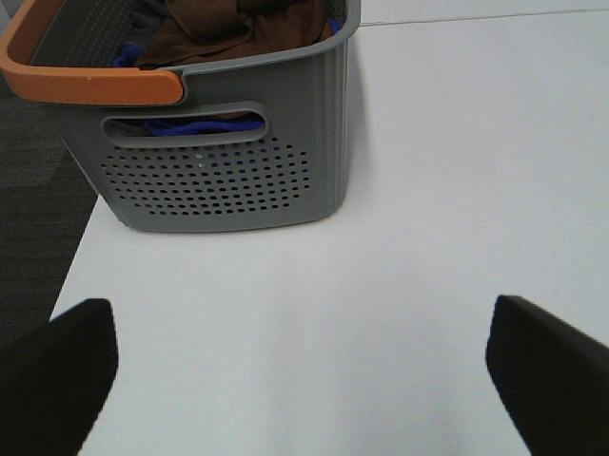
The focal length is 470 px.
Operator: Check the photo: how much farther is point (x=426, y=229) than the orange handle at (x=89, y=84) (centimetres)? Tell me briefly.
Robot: The difference in camera distance, point (x=426, y=229) minus the orange handle at (x=89, y=84), is 13.5 cm.
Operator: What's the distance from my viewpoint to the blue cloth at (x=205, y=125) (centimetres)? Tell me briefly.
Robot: The blue cloth at (x=205, y=125) has a depth from the camera of 35.3 cm.
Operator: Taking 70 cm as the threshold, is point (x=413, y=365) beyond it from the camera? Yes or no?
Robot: no
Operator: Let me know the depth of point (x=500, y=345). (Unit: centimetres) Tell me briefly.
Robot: In camera coordinates, point (x=500, y=345) has a depth of 11.6 cm.
